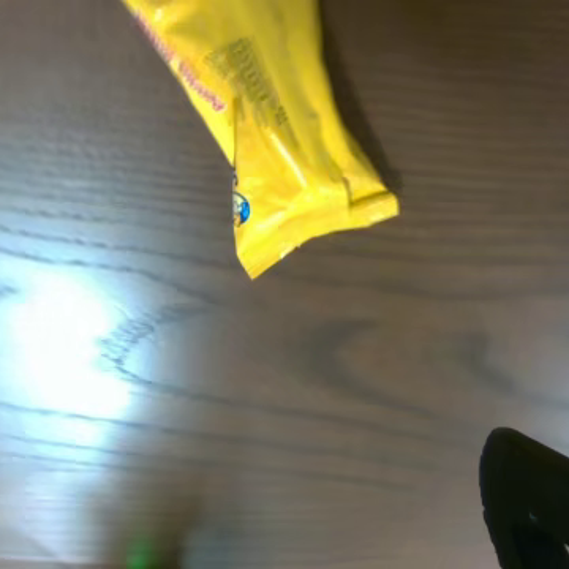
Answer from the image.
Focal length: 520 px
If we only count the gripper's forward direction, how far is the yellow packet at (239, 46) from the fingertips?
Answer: 0.109 metres
